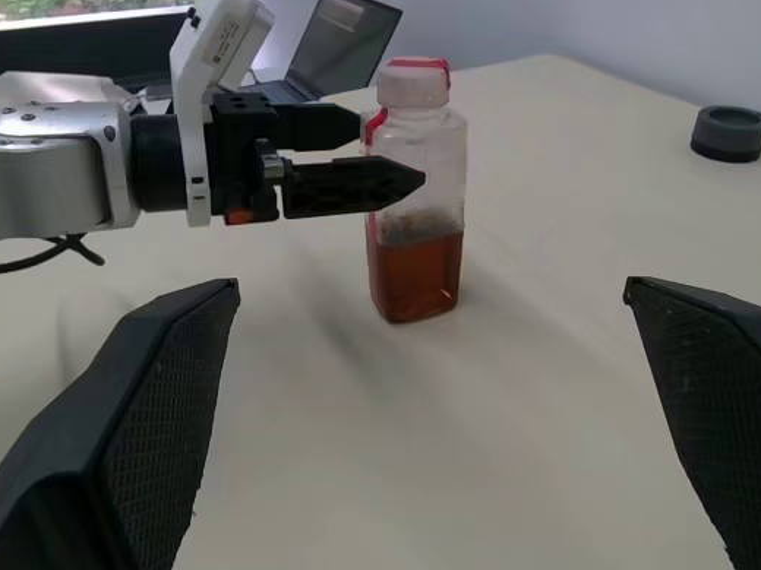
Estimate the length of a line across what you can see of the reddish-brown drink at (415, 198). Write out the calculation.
Actual span ~ 15.1 cm
Edge pixels: (415, 57), (415, 320)
Span in pixels = 320 - 57 = 263 px
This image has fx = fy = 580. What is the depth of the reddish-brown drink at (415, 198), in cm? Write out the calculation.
Depth = focal length * actual span / span in pixels = 580 * 15.1 / 263 = 33.3 cm
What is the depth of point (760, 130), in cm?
50.1
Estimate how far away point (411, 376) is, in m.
0.319
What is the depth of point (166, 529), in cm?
7.0
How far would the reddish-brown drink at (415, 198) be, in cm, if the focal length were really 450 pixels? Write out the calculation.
Depth = focal length * actual span / span in pixels = 450 * 15.1 / 263 = 25.8 cm
